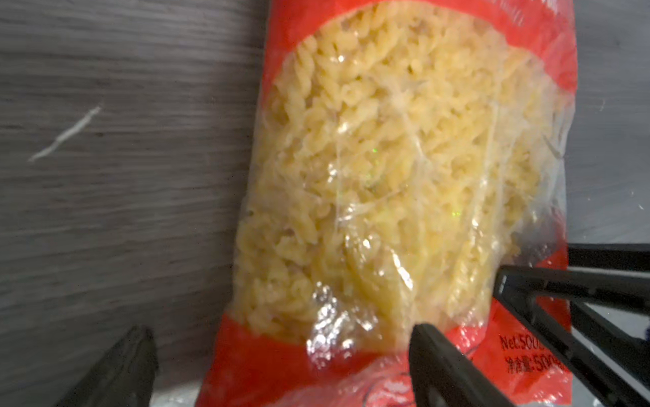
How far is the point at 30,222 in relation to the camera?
84 millimetres

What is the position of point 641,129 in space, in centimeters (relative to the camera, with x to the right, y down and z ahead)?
(25.4, -5.9, 31.0)

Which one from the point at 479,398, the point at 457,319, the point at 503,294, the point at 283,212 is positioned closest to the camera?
the point at 479,398

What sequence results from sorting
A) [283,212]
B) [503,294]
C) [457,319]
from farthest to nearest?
[503,294], [457,319], [283,212]

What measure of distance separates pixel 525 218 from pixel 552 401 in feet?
0.268

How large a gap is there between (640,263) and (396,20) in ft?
0.505

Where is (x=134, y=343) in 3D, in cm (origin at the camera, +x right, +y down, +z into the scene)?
(-4.8, 3.3, 8.4)

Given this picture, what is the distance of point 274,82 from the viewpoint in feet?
0.319

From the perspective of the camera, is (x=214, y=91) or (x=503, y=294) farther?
(x=503, y=294)

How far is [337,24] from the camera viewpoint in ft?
0.311

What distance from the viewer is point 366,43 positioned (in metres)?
0.098

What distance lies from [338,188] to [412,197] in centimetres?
2.6

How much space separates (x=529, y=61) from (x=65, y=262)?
0.179 meters

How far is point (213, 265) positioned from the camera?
0.115 metres

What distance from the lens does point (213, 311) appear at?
0.380 feet

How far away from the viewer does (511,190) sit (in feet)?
0.490

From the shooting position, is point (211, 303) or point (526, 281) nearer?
point (211, 303)

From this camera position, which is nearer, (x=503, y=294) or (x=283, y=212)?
(x=283, y=212)

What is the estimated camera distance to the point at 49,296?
3.46 inches

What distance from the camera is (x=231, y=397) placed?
0.096m

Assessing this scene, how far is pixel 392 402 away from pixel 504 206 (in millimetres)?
81

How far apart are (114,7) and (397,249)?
11.2 cm

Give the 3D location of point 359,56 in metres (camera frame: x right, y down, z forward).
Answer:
(0.010, -0.041, 0.098)
